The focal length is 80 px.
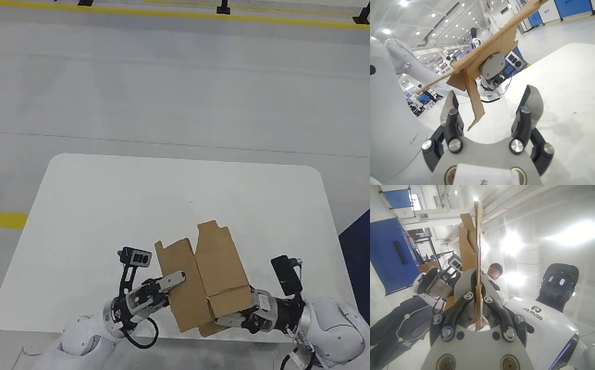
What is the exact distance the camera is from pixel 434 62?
627.3 centimetres

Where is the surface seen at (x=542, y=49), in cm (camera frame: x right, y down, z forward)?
(170.9, -113.3, 245.0)

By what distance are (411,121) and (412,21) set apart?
5.86 m

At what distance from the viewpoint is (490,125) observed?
129.5 cm

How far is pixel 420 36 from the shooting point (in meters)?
4.92

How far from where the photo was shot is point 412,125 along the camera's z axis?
0.27 meters

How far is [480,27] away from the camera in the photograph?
646.1 cm

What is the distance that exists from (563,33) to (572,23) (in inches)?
33.45

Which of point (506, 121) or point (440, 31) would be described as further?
point (440, 31)

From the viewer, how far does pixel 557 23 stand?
3.51 meters

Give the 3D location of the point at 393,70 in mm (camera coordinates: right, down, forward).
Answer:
(-319, -62, 269)

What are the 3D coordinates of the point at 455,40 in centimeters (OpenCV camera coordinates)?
(-238.1, -395.4, 682.4)

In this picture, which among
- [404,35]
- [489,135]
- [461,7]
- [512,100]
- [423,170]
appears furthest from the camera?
[461,7]

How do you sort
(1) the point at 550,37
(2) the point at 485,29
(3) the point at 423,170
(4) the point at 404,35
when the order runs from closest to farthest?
1. (3) the point at 423,170
2. (1) the point at 550,37
3. (4) the point at 404,35
4. (2) the point at 485,29

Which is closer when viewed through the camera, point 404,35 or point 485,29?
point 404,35

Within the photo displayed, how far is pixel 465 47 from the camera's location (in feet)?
22.12

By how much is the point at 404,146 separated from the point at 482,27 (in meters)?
7.96

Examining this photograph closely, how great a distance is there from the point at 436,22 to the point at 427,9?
1087 millimetres

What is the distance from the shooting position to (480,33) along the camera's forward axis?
6499mm

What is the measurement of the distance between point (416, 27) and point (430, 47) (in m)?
1.96

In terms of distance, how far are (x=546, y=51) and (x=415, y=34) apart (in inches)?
256.96

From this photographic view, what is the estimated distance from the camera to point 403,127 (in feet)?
0.78

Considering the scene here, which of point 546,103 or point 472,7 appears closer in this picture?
point 546,103
